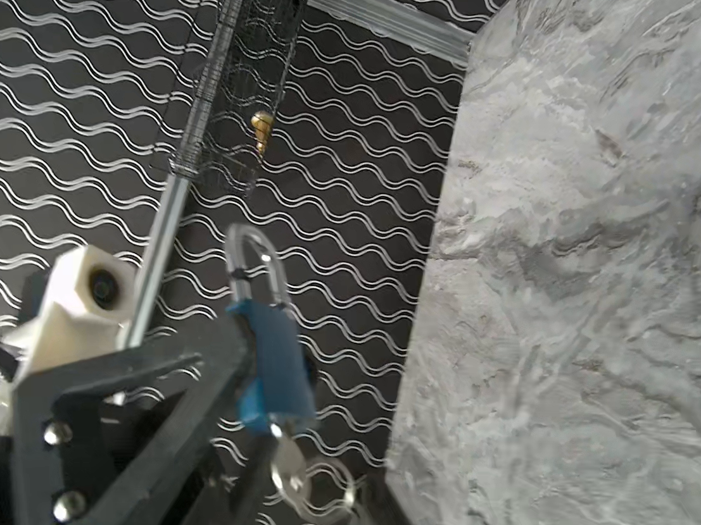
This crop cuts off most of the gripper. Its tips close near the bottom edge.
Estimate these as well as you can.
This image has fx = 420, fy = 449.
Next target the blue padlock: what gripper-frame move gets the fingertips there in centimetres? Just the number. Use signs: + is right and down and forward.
[-0.4, -0.1, +2.7]

